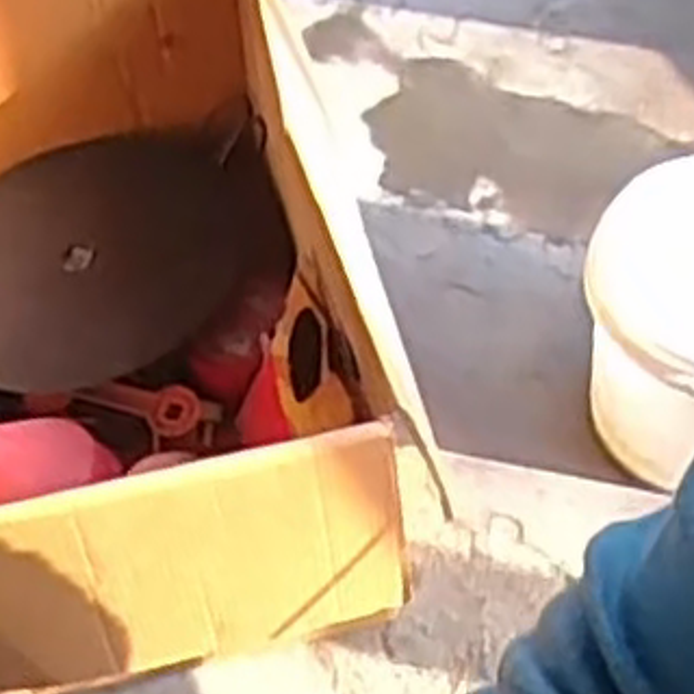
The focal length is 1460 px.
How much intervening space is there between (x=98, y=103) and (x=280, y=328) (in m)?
0.33

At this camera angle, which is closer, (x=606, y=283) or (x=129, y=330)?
(x=606, y=283)

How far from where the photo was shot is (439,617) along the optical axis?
110.8 cm

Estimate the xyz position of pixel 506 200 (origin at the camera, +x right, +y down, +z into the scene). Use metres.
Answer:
(0.146, -0.134, 1.348)

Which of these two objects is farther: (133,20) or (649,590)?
(133,20)

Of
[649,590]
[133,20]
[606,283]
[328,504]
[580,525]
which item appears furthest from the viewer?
[133,20]

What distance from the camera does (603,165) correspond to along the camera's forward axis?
1.35 m

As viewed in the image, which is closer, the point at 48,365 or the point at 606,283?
the point at 606,283

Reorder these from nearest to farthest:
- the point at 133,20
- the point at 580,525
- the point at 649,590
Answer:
the point at 649,590 < the point at 580,525 < the point at 133,20

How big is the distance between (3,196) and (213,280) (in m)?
0.19

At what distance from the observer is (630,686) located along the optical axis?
330mm

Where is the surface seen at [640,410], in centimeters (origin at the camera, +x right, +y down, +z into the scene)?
(21.8, 4.8, 108.7)

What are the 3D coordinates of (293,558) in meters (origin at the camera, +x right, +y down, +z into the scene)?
(-0.034, 0.134, 0.922)

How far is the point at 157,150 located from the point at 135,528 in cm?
49.2

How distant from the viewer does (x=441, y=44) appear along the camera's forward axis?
1.46 m

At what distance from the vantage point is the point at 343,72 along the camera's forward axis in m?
1.43

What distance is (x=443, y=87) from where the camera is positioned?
1.43 metres

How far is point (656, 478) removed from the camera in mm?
1135

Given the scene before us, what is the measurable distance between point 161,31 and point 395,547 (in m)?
0.54

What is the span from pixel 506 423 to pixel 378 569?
26.9 centimetres

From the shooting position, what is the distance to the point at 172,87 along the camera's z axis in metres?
1.32

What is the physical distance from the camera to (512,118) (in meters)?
1.39

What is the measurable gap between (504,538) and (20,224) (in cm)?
47.4
